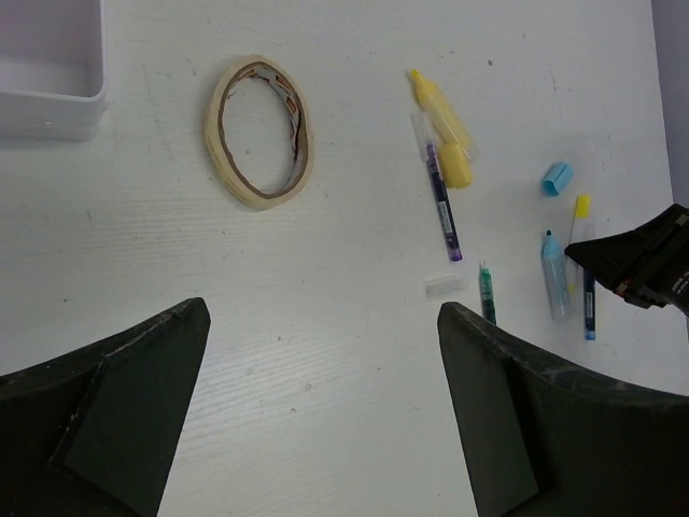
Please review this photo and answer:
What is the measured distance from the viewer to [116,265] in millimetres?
262

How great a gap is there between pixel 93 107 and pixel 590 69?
586 mm

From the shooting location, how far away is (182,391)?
0.420ft

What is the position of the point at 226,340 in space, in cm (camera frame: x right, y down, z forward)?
(-7.6, 5.5, 29.4)

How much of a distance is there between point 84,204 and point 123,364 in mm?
201

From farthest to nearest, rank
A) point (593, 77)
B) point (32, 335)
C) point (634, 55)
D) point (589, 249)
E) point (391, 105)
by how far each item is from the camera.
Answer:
point (634, 55) > point (593, 77) > point (589, 249) > point (391, 105) > point (32, 335)

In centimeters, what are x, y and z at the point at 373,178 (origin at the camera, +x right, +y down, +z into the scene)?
(3.1, -7.2, 36.1)

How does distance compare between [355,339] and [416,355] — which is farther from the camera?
[416,355]

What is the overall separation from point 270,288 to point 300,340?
0.155 feet

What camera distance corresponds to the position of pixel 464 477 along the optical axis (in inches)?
15.79

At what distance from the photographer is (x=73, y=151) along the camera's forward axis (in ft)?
0.827

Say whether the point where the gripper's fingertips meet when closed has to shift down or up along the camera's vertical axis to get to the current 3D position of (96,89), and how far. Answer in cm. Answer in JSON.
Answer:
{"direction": "up", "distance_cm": 10.6}

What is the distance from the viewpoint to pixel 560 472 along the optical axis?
0.226 feet

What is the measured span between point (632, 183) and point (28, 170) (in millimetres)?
684

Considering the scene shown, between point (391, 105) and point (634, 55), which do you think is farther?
point (634, 55)

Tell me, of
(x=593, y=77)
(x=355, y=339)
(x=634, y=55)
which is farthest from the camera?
(x=634, y=55)

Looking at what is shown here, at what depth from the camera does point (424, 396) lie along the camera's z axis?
380 mm

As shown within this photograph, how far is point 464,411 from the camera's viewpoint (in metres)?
0.119

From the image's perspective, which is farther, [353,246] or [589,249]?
[589,249]

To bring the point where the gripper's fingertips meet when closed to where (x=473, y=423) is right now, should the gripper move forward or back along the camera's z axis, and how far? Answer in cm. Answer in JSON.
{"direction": "back", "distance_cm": 3.8}

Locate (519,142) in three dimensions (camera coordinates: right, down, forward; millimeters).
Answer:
(201, -131, 461)

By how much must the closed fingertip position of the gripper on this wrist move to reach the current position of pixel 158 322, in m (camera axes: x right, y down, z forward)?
(-0.044, 0.000, -0.033)

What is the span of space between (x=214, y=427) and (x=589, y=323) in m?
0.448

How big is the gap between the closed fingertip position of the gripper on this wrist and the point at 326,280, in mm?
186

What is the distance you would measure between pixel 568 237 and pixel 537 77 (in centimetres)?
19.0

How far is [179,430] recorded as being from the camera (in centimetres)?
12.6

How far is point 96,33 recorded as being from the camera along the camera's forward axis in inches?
7.89
